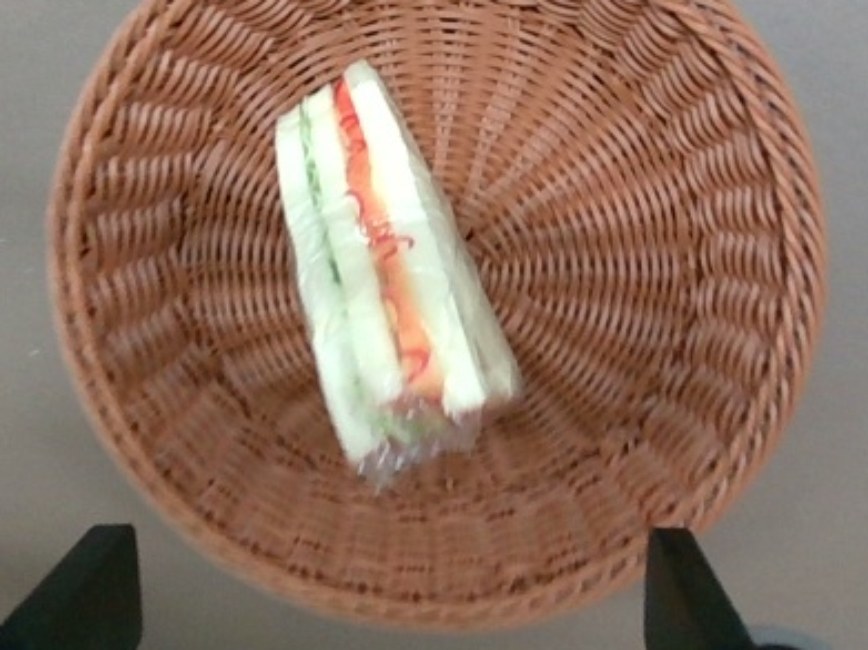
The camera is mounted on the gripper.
<question>If this photo were printed on thin paper and viewed from the front, which side would the basket located at x=680, y=118 be on, right or left?</question>
<answer>right</answer>
<question>Which border of the frame, right or left, lies nearest the basket located at x=680, y=118?</question>
<answer>right</answer>
